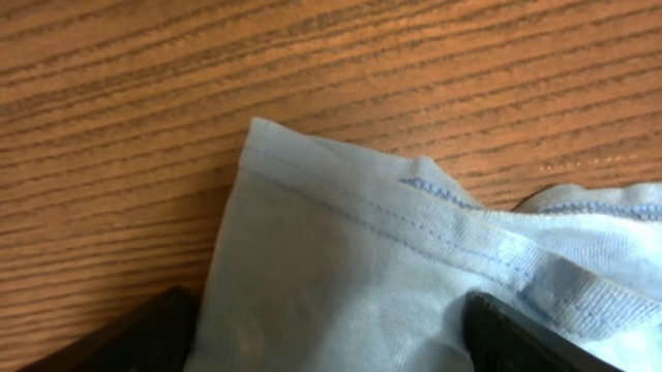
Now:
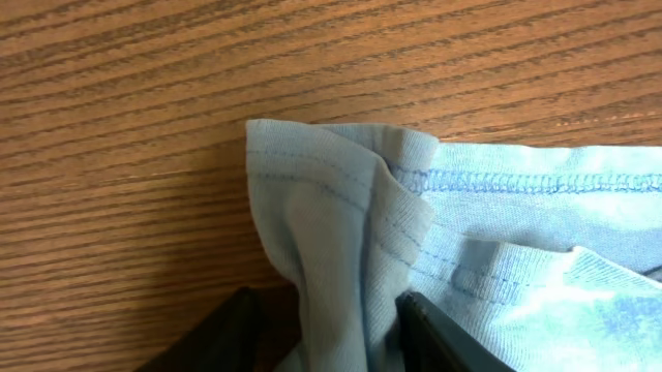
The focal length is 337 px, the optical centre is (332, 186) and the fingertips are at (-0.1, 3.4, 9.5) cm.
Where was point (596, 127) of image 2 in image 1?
[579, 171]
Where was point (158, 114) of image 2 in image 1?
[144, 161]
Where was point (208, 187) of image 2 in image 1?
[192, 235]
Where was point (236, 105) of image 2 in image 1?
[221, 153]
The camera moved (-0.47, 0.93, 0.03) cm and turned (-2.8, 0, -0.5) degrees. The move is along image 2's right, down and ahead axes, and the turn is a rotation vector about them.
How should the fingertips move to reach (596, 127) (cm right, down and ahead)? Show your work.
Same point in image 1: (579, 171)
Lens distortion: small
Without the rotation = (579, 171) rotated by (2.8, 0, 0.5) degrees = (580, 157)
Parallax in y = 157 − 127 = 30 px
Pixels from centre = 157 − 186 = -29 px
Depth = (focal length × move down − pixels from centre × move ahead) ÷ parallax = (337 × 0.93 − (-29) × 0.03) ÷ 30 = (313.41 − (-0.87)) ÷ 30 = 314.28 ÷ 30 = 10.5 cm
Right of the camera = (x − centre x) × depth ÷ focal length = (596 − 332) × 10.5 ÷ 337 = 8.2 cm
Down from the camera = (y − centre y) × depth ÷ focal length = (127 − 186) × 10.5 ÷ 337 = -1.8 cm
From the fingertips = (right, down, depth) − fingertips = (8.2, -1.8, 10.5) − (-0.1, 3.4, 9.5) = (8.3, -5.2, 1.0) cm
Between the fingers? no
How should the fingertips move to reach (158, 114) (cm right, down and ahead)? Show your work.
Same point in image 1: (144, 161)
Lens distortion: small
Without the rotation = (144, 161) rotated by (2.8, 0, 0.5) degrees = (143, 143)
Parallax in y = 143 − 114 = 29 px
Pixels from centre = 143 − 186 = -43 px
Depth = (focal length × move down − pixels from centre × move ahead) ÷ parallax = (337 × 0.93 − (-43) × 0.03) ÷ 29 = (313.41 − (-1.29)) ÷ 29 = 314.7 ÷ 29 = 10.9 cm
Right of the camera = (x − centre x) × depth ÷ focal length = (158 − 332) × 10.9 ÷ 337 = -5.6 cm
Down from the camera = (y − centre y) × depth ÷ focal length = (114 − 186) × 10.9 ÷ 337 = -2.3 cm
From the fingertips = (right, down, depth) − fingertips = (-5.6, -2.3, 10.9) − (-0.1, 3.4, 9.5) = (-5.5, -5.7, 1.4) cm
Between the fingers? no
